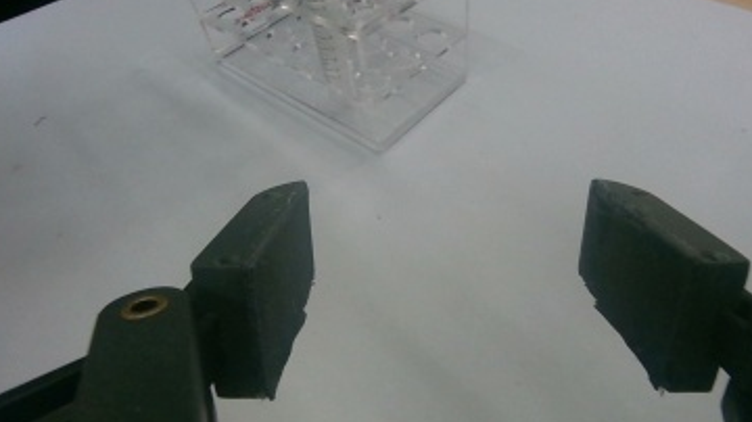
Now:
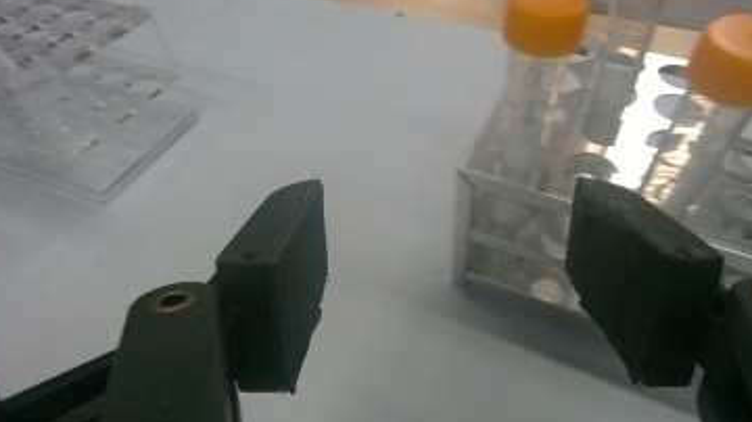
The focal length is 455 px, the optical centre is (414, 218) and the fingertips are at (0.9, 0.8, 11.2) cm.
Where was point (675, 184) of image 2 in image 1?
out of view
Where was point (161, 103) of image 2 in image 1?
[443, 61]
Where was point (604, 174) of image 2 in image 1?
out of view
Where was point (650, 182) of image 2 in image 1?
out of view
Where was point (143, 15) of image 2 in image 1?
out of view
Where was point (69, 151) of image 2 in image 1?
[356, 97]
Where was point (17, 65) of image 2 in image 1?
[347, 6]
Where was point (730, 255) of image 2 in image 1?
out of view
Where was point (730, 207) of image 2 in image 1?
out of view
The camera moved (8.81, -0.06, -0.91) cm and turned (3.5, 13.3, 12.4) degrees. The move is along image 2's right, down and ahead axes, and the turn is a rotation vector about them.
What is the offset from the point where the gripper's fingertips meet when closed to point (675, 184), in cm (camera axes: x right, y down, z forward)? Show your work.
Match in image 1: out of view, so can't triangulate
Estimated depth ≈ 12.9 cm
Right of the camera = (x − centre x) × depth ÷ focal length = (675 − 414) × 12.9 ÷ 455 = 7.4 cm
Down from the camera = (y − centre y) × depth ÷ focal length = (184 − 218) × 12.9 ÷ 455 = -1.0 cm
Offset = (right, down, depth) − fingertips = (7.4, -1.0, 12.9) − (0.9, 0.8, 11.2) = (6.5, -1.8, 1.7) cm
Would closing now pinch that exact spot? no
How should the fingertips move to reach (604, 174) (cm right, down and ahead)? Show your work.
Match in image 1: out of view, so can't triangulate
Estimated depth ≈ 14.9 cm
Right of the camera = (x − centre x) × depth ÷ focal length = (604 − 414) × 14.9 ÷ 455 = 6.2 cm
Down from the camera = (y − centre y) × depth ÷ focal length = (174 − 218) × 14.9 ÷ 455 = -1.4 cm
Offset = (right, down, depth) − fingertips = (6.2, -1.4, 14.9) − (0.9, 0.8, 11.2) = (5.3, -2.2, 3.7) cm
Would closing now pinch that exact spot? no
